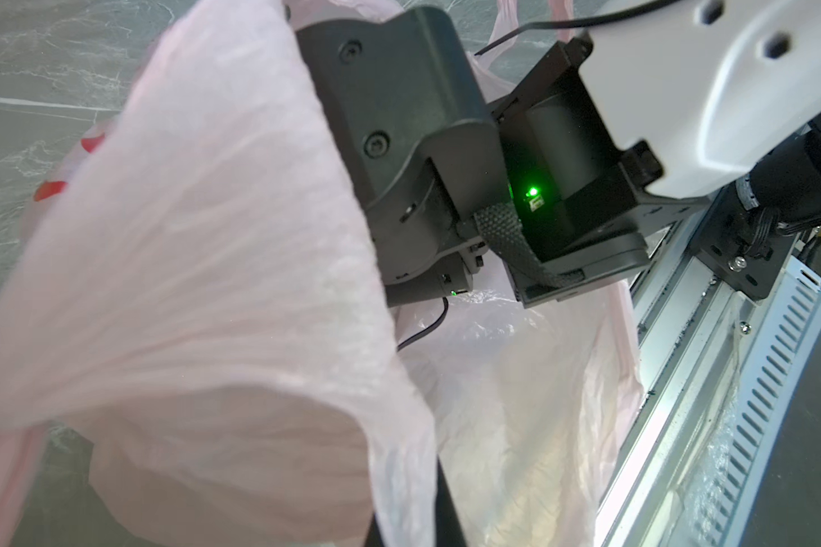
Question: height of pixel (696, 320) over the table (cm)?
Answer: 0

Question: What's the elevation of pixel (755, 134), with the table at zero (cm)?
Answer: 22

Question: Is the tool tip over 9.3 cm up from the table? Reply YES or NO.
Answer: YES

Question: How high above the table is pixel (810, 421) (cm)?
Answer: 0

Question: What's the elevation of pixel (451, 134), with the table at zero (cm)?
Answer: 21

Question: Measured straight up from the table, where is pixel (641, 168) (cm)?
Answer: 20

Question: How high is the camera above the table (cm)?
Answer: 28

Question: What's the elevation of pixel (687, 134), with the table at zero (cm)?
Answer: 21

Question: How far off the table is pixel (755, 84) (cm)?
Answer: 22

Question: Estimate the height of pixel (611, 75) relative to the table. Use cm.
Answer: 20

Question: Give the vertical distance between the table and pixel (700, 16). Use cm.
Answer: 22

